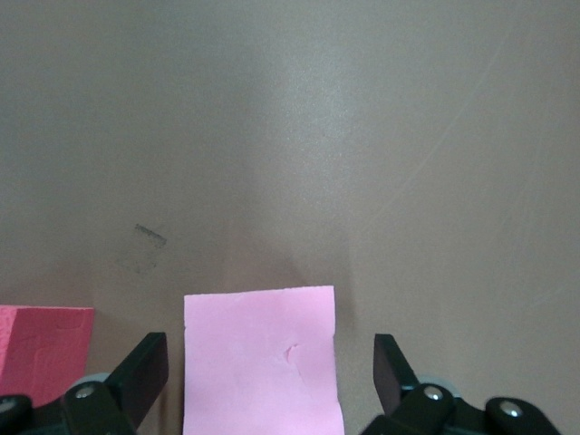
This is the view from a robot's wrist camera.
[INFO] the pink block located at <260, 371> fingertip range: 15 mm.
